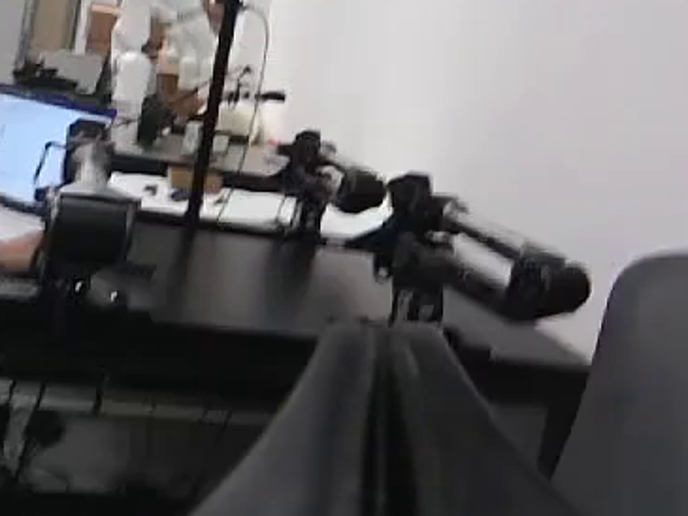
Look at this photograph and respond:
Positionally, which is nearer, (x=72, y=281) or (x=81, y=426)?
(x=72, y=281)

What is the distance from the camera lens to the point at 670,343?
123.7 cm

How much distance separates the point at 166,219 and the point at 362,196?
0.472 meters

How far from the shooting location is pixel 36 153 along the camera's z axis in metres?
1.784

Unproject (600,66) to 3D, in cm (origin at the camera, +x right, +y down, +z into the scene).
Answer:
(45.5, -33.8, 161.4)

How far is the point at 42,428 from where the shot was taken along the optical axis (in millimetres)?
2709

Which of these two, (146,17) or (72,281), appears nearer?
(72,281)

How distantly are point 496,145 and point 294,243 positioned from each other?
554 millimetres

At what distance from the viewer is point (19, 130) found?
181.6 centimetres

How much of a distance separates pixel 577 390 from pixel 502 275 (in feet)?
1.026

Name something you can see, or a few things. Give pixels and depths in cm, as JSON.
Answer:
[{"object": "black desk", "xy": [144, 287], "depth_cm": 154.3}, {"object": "laptop", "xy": [31, 149], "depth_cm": 179.1}]

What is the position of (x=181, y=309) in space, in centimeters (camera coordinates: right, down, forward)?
(-24.7, 7.7, 145.1)

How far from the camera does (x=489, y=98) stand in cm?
203.1

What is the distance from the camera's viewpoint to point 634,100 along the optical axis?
58.96 inches

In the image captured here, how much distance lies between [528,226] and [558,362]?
338 mm

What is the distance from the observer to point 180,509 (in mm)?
2318

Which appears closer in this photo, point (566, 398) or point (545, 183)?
point (566, 398)

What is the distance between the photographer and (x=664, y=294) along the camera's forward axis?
1.291 meters
